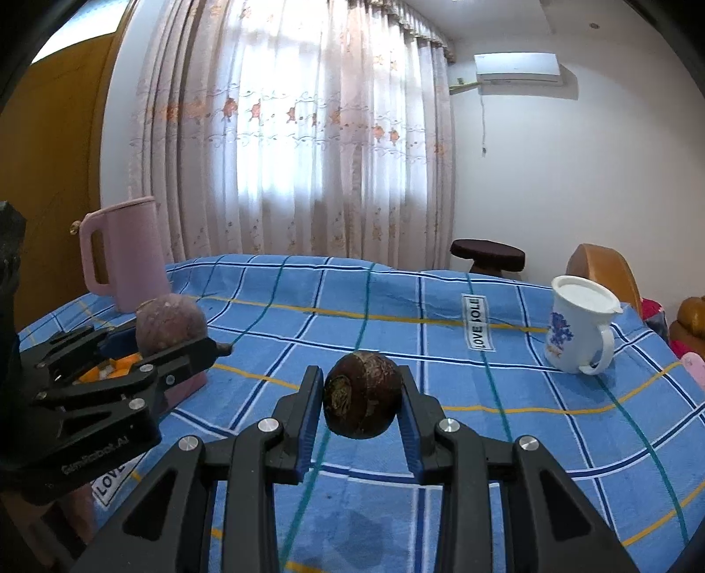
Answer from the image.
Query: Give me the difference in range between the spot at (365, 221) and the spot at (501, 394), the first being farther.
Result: 1.41 m
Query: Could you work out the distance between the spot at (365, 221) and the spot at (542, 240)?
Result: 1.55 m
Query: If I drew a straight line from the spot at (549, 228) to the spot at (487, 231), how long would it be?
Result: 0.60 m
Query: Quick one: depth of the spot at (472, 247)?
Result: 1.87 m
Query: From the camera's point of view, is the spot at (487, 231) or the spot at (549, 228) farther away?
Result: the spot at (487, 231)
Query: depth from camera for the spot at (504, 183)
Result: 1.95 m
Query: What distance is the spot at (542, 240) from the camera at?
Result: 1.87 m
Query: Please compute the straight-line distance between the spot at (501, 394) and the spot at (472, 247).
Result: 1.86 m
